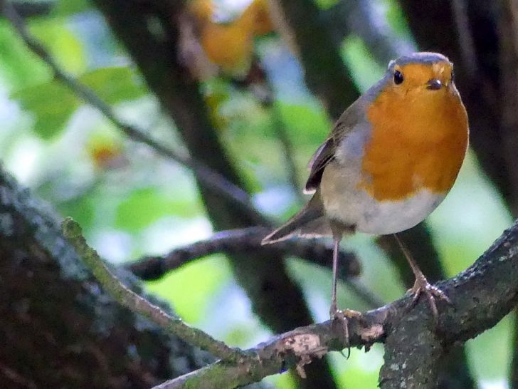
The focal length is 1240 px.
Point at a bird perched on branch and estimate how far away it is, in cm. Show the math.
Location: (386, 162)
Endpoints: (331, 315), (446, 57)
Apparent size = sqrt((446 - 331)^2 + (315 - 57)^2) = 282 px
True size ≈ 12.9 cm
Depth = focal length * true size / apparent size = 1240 * 12.9 / 282 = 56.7 cm
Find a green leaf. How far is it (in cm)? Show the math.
Location: (65, 101)
Endpoints: (25, 110), (135, 78)
Apparent size = sqrt((135 - 25)^2 + (110 - 78)^2) = 115 px
True size ≈ 6.5 cm
Depth = focal length * true size / apparent size = 1240 * 6.5 / 115 = 70.1 cm
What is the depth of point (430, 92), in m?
0.561
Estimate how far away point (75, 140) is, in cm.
92.4
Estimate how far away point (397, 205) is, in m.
0.559
